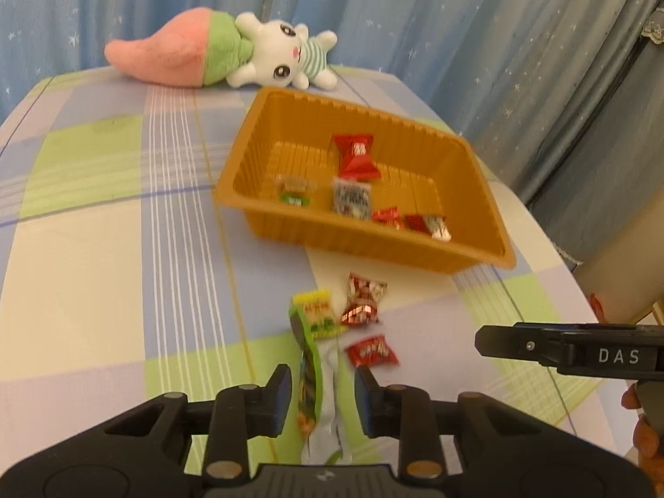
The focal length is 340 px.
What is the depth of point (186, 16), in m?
0.354
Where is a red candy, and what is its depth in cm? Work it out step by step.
Pixel: (370, 351)
Edges: (346, 352), (391, 349)
Apparent size = √((391 − 346)² + (352 − 349)²) = 45 px
Real size ≈ 3.6 cm
Depth = focal length × real size / apparent size = 340 × 3.6 / 45 = 27.2 cm
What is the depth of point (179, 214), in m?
0.299
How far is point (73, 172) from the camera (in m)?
0.294
